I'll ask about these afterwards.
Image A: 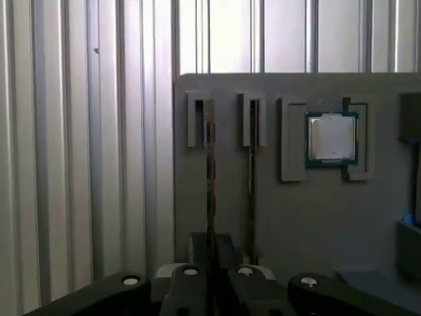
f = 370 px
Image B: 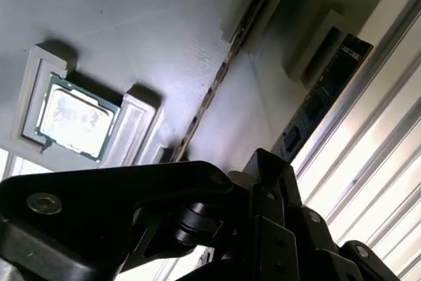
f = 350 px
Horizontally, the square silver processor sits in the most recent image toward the left.
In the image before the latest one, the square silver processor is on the right.
